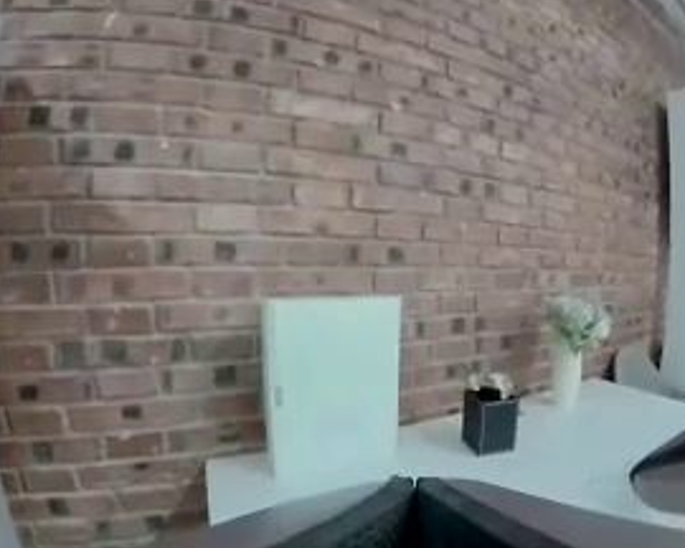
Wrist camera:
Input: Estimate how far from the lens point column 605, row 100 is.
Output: 1.402 m, roughly.
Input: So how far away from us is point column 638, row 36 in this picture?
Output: Approximately 1.591 m.
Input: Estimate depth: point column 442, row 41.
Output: Its depth is about 1.006 m.
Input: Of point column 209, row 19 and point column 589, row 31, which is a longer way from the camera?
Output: Point column 589, row 31, I'd say.
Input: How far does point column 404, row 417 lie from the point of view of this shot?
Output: It's about 0.901 m away.
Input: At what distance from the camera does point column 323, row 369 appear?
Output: I'd estimate 0.665 m.
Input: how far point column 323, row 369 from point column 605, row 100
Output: About 1.702 m, straight-line.
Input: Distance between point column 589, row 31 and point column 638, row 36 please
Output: ~0.612 m
